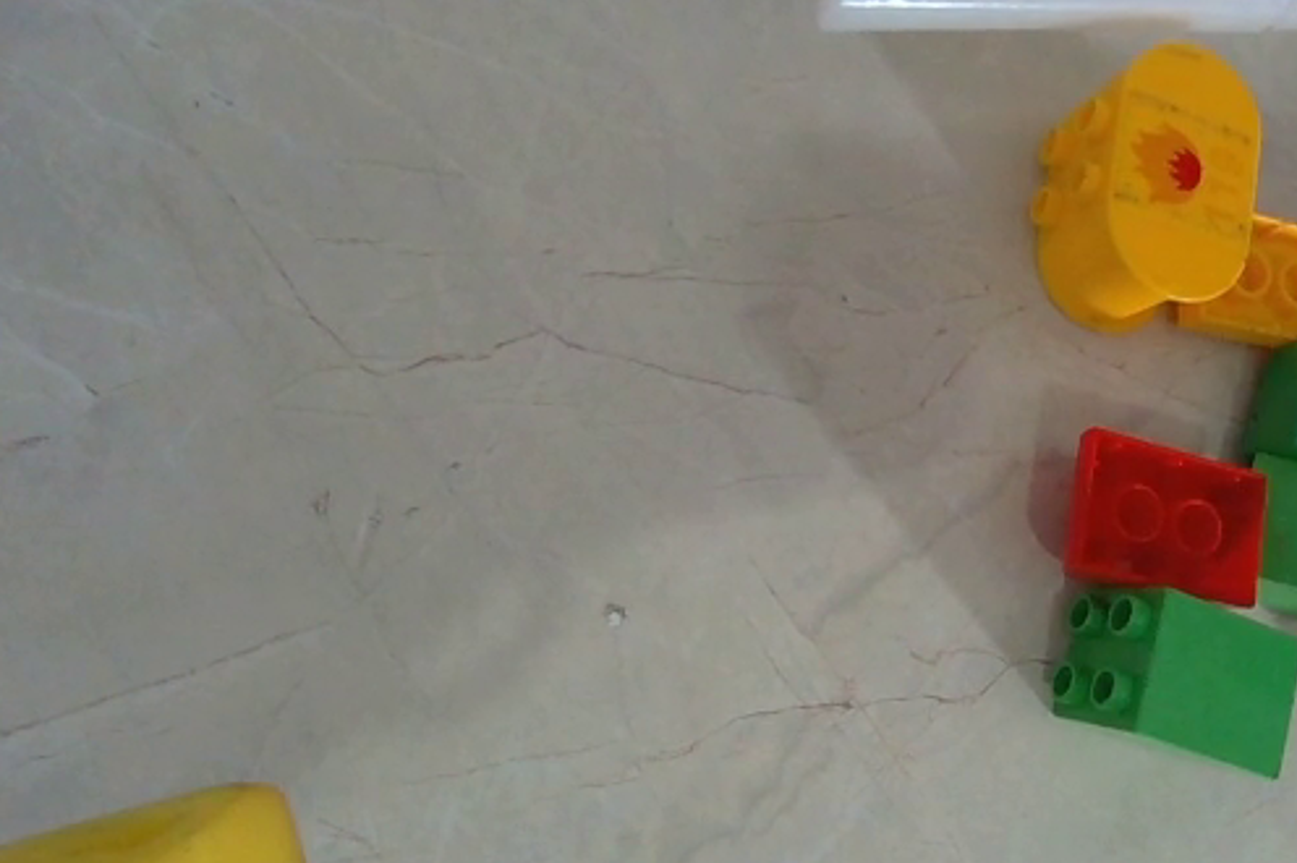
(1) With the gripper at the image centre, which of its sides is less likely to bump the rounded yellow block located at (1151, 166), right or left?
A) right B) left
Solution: B
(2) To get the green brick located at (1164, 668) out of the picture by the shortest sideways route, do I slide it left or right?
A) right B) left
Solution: A
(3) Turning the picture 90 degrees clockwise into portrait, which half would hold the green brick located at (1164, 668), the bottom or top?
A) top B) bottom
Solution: B
